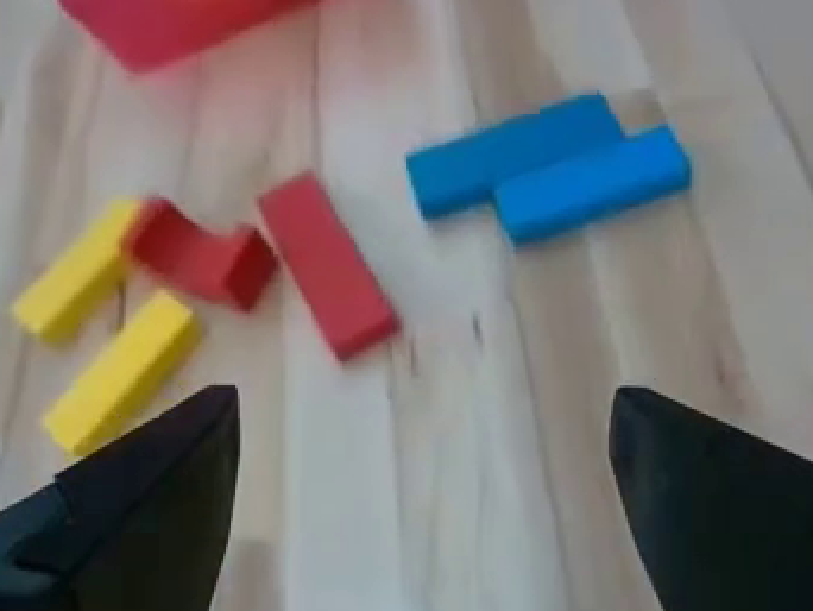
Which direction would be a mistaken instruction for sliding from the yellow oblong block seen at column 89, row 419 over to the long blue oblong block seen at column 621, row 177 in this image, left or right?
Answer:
left
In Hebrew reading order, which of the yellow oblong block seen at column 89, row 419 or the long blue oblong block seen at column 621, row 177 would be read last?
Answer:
the yellow oblong block
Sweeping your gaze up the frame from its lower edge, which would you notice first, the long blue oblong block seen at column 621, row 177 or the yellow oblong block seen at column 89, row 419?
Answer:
the yellow oblong block
